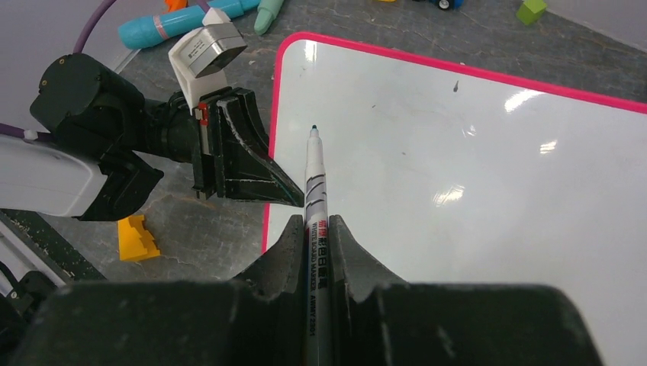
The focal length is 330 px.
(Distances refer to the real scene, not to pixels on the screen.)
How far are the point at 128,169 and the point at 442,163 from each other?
29.0 cm

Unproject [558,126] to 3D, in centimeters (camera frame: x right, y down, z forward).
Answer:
(16.4, -4.0, 22.6)

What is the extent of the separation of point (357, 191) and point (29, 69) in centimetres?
56.0

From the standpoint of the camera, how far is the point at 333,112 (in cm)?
27.3

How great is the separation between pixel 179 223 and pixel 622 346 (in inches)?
20.20

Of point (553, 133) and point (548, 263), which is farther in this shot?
point (548, 263)

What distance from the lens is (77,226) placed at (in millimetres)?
480

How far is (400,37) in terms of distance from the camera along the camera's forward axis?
513 millimetres

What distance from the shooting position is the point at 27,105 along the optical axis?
0.532 meters

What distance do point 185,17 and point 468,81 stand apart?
1.574 ft

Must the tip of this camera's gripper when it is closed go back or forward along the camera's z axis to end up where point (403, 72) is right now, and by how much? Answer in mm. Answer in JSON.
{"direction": "forward", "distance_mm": 92}

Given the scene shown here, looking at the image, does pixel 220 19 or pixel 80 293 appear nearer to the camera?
pixel 80 293

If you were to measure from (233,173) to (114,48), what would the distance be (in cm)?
42.7

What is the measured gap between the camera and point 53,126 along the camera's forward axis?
0.829ft

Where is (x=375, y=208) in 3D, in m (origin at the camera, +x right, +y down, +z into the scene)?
(0.049, 0.022, 0.303)

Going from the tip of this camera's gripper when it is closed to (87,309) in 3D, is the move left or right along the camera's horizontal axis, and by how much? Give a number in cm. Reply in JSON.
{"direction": "left", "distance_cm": 2.2}

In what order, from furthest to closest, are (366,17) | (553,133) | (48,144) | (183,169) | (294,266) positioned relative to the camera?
(366,17) → (183,169) → (48,144) → (553,133) → (294,266)

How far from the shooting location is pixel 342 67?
0.254 metres

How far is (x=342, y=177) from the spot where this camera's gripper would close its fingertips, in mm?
152

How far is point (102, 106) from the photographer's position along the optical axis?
261mm

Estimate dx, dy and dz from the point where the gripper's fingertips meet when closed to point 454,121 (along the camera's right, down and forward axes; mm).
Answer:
(101, -64, 97)

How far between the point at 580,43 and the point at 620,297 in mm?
387

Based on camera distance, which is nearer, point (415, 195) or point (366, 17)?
point (415, 195)

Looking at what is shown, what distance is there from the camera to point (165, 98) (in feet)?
1.726

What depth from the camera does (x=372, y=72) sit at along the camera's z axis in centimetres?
24.9

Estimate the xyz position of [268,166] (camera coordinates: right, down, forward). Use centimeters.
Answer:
(-4.9, -1.6, 30.4)

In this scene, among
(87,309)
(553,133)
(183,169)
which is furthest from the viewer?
(183,169)
